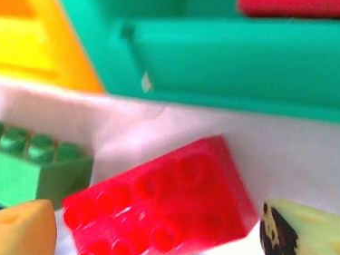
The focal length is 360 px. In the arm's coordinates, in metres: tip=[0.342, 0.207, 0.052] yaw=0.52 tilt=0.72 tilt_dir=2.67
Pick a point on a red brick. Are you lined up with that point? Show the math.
Red brick: at (160, 205)
Going straight down, the gripper lands at: (186, 202)
Offset right in the image ≈ -0.008 m
Offset up in the image ≈ -0.002 m
Image right, in the arm's axes = (cos(yaw), sin(yaw)) = (cos(0.52), sin(0.52)) = (0.868, 0.497)
Image up, in the arm's axes = (-sin(yaw), cos(yaw)) = (-0.497, 0.868)
Move = offset right · image right + offset up · image up = -0.008 · (0.868, 0.497) + (-0.002) · (-0.497, 0.868) = (-0.006, -0.006) m
Goal = tip + move = (0.342, 0.207) + (-0.006, -0.006) = (0.336, 0.201) m
Distance to move = √((-0.006)² + (-0.006)²) = 0.008 m
Lined up (within 0.02 m)? 0.008 < 0.02, so yes
